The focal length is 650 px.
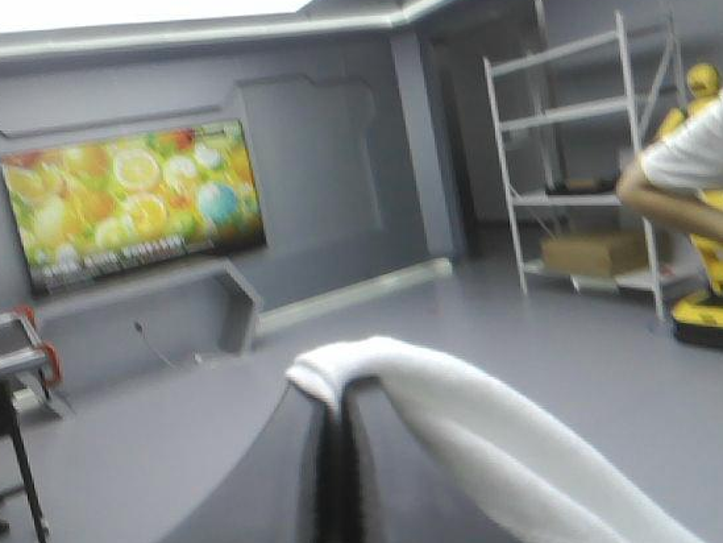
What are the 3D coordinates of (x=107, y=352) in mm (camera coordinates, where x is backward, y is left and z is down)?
(-4901, 1923, 613)

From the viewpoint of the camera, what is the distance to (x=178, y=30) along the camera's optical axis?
171.99 inches

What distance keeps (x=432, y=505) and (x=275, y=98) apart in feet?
17.13

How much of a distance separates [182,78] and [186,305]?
5.746 ft

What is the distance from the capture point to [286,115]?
5.12 meters

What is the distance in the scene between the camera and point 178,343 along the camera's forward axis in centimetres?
515.3

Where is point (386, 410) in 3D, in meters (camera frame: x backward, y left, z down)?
(-0.099, -0.004, 0.021)

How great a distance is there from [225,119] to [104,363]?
6.760 ft

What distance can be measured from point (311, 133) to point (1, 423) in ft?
10.89

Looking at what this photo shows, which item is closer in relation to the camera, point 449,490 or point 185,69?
point 449,490

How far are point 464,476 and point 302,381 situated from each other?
31 mm

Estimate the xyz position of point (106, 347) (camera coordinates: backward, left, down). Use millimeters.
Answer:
(-4888, 1929, 572)

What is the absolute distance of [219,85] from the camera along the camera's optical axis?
478.2 cm

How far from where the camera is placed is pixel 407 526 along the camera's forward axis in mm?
71

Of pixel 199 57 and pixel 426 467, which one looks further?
pixel 199 57

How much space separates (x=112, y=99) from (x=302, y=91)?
147.7 cm

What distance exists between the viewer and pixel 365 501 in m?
0.08

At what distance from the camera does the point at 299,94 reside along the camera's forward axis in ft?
16.89

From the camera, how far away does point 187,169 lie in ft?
15.58

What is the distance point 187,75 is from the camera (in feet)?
15.19
